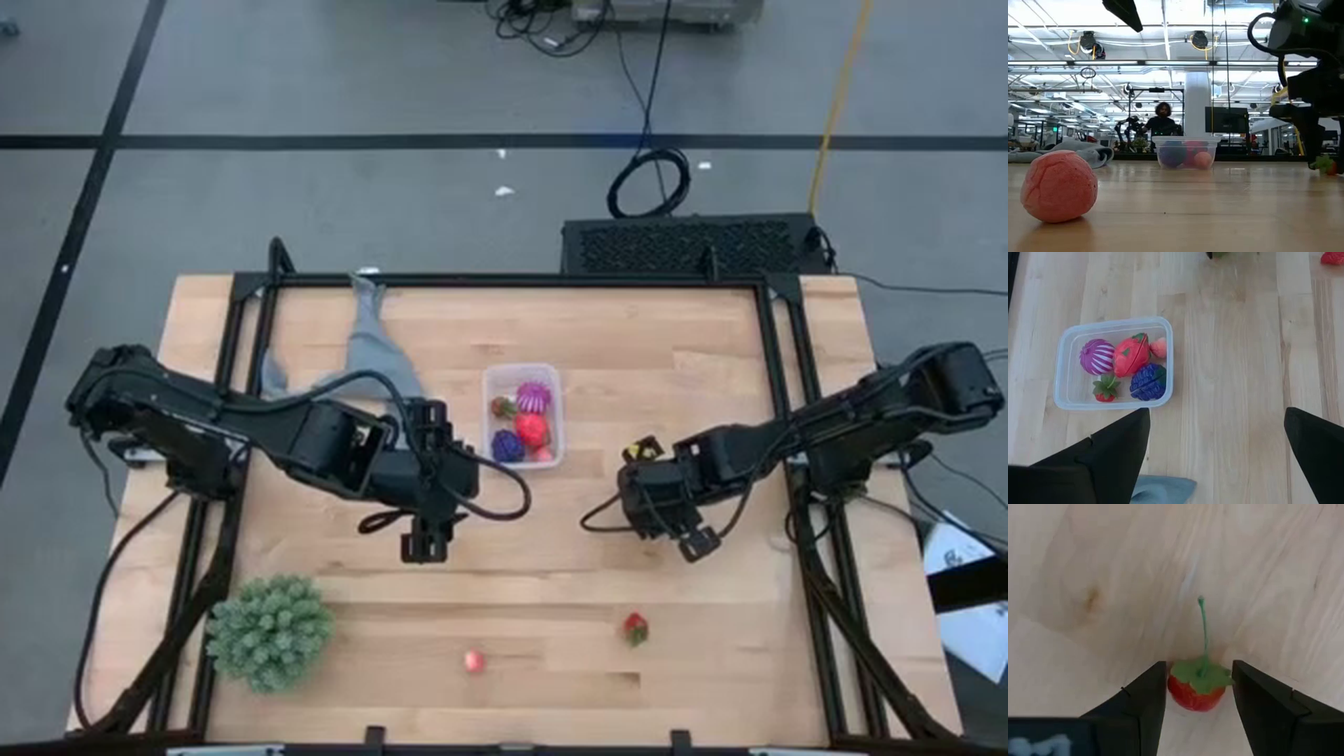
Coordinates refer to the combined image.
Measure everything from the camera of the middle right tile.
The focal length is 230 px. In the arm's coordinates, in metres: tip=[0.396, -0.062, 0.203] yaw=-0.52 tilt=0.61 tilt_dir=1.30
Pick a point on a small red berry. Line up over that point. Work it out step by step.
Small red berry: at (1104, 388)
Spot straight below the gripper: (1232, 430)
Offset right in the picture ~ -0.178 m
Offset up in the picture ~ 0.057 m
Picture right, in the arm's axes = (cos(yaw), sin(yaw)) = (cos(-0.52), sin(-0.52)) = (0.868, -0.497)
Picture up, in the arm's axes = (-sin(yaw), cos(yaw)) = (0.497, 0.868)
Move = offset right * picture right + offset up * picture up = -0.178 * (0.868, -0.497) + 0.057 * (0.497, 0.868) = (-0.126, 0.138) m
New position = tip + move = (0.396, -0.062) + (-0.126, 0.138) = (0.270, 0.076) m
Distance to move = sqrt((-0.126)**2 + 0.138**2) = 0.187 m
Already lined up (within 0.02 m)? 0.187 >= 0.02, so no
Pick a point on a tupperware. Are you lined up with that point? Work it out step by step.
Tupperware: at (1071, 343)
Spot straight below the gripper: (1232, 430)
Offset right in the picture ~ -0.231 m
Offset up in the picture ~ 0.124 m
Picture right, in the arm's axes = (cos(yaw), sin(yaw)) = (cos(-0.52), sin(-0.52)) = (0.868, -0.497)
Picture up, in the arm's axes = (-sin(yaw), cos(yaw)) = (0.497, 0.868)
Move = offset right * picture right + offset up * picture up = -0.231 * (0.868, -0.497) + 0.124 * (0.497, 0.868) = (-0.139, 0.222) m
New position = tip + move = (0.396, -0.062) + (-0.139, 0.222) = (0.257, 0.160) m
Distance to move = sqrt((-0.139)**2 + 0.222**2) = 0.262 m
Lined up (within 0.02 m)? 0.262 >= 0.02, so no
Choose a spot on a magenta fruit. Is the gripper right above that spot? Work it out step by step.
Magenta fruit: at (1096, 357)
Spot straight below the gripper: (1232, 430)
Offset right in the picture ~ -0.189 m
Offset up in the picture ~ 0.101 m
Picture right, in the arm's axes = (cos(yaw), sin(yaw)) = (cos(-0.52), sin(-0.52)) = (0.868, -0.497)
Picture up, in the arm's axes = (-sin(yaw), cos(yaw)) = (0.497, 0.868)
Move = offset right * picture right + offset up * picture up = -0.189 * (0.868, -0.497) + 0.101 * (0.497, 0.868) = (-0.114, 0.182) m
New position = tip + move = (0.396, -0.062) + (-0.114, 0.182) = (0.282, 0.120) m
Distance to move = sqrt((-0.114)**2 + 0.182**2) = 0.215 m
Lined up (within 0.02 m)? 0.215 >= 0.02, so no
